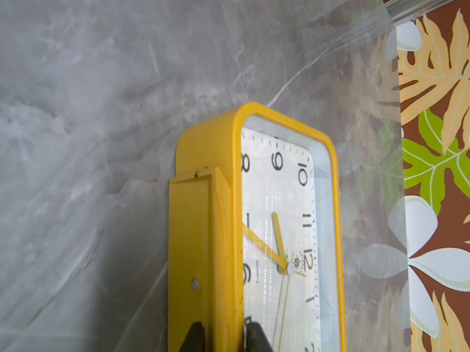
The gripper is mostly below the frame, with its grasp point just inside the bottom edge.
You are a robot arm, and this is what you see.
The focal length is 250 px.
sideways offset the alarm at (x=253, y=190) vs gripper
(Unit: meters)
The lateral offset of the alarm at (x=253, y=190) from the gripper fingertips is 0.014m right.
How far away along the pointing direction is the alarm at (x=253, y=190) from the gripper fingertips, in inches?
The remaining forward travel before the fingers are even with the alarm at (x=253, y=190) is 1.8in.
